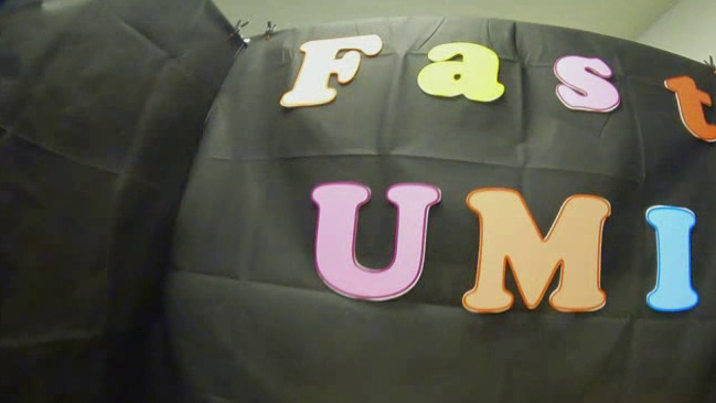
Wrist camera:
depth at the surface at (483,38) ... 92.6 cm
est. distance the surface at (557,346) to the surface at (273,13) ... 161.4 cm
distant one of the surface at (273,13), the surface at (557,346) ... the surface at (273,13)
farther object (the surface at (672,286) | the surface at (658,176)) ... the surface at (658,176)
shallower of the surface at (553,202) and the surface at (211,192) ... the surface at (553,202)
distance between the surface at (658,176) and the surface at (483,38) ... 67.2 cm
